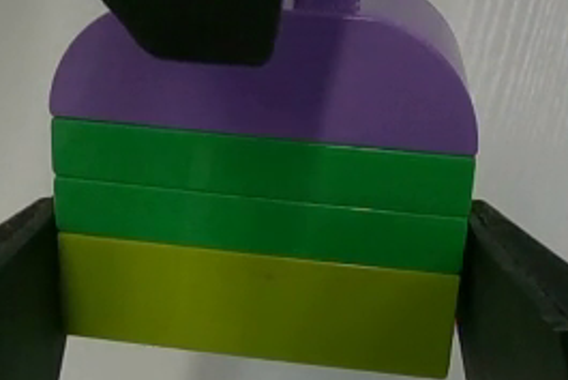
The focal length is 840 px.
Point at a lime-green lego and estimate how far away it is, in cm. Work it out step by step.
Location: (198, 299)
Edge pixels: (62, 286), (452, 327)
Apparent span = sqrt((452 - 62)^2 + (327 - 286)^2) = 392 px
True span: about 6.2 cm
Distance from the camera = focal length * true span / apparent span = 840 * 6.2 / 392 = 13.3 cm
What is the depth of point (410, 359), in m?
0.132
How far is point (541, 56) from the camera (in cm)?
28.8
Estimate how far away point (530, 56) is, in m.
0.289
